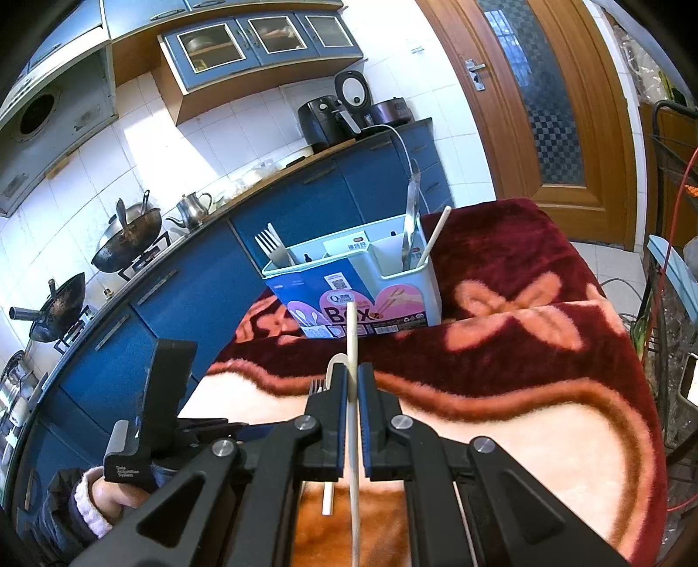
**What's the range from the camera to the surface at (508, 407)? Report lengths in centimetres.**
17.3 centimetres

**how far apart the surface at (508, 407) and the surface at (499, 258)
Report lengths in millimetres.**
219 millimetres

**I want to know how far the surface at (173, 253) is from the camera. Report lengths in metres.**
0.607 metres

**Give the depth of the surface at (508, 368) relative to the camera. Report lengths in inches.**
7.8 inches

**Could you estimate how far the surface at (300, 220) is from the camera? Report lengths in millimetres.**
867 millimetres

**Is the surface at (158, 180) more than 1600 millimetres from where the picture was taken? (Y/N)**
N

